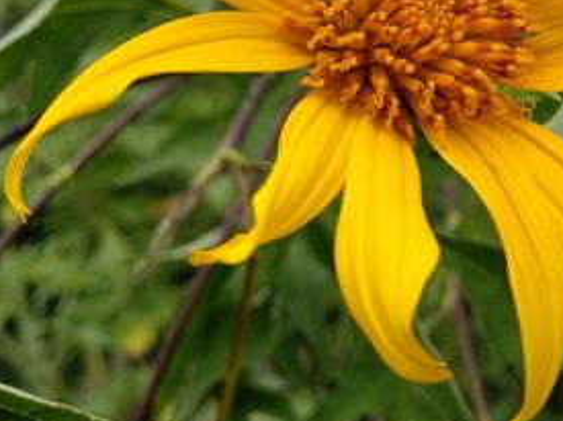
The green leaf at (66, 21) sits 22.8cm from the camera.
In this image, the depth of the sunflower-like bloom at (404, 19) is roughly 18.8cm.
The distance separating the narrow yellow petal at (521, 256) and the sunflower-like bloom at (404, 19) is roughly 4.0cm.
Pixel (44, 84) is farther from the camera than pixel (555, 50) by 3.6cm.
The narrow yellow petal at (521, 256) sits 16.3cm from the camera.
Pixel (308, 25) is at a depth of 18.4cm.
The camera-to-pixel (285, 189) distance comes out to 15.7cm.
